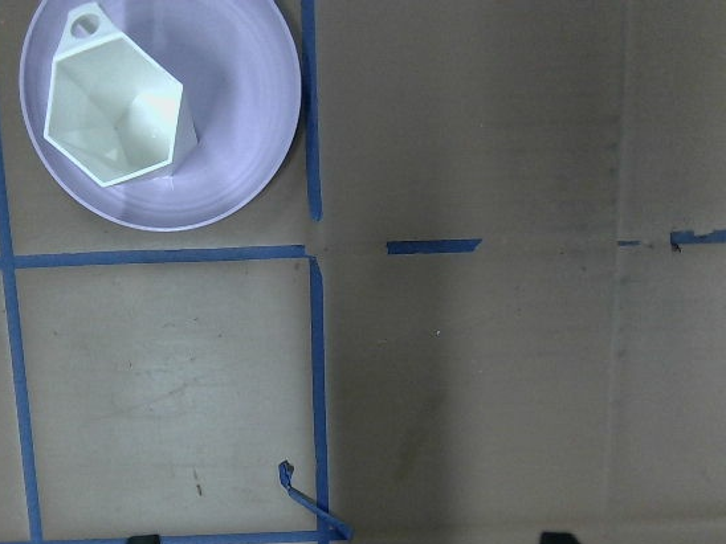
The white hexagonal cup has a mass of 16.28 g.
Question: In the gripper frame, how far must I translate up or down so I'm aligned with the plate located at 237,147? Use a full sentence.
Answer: According to the wrist camera, the plate located at 237,147 sits relative to the claw's center line at 6.1in up.

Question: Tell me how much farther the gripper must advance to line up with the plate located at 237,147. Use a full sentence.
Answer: The axial distance from the jaws to the plate located at 237,147 is 12.4in.

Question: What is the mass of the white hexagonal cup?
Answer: 16.28 g

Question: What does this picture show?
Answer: It shows a white hexagonal cup on a pale purple plate, resting on a brownish-grey surface marked with blue tape.

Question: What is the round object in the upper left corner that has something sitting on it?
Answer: It is a pale purple plate.

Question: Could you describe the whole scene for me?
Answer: A white hexagonal cup with a small ring-shaped handle sits on a round, pale purple plate in the upper left. The surface beneath is a dull brownish-grey, marked with strips of blue tape that form a partial grid. Some of the tape is broken or peeling, and much of the right side is bare.

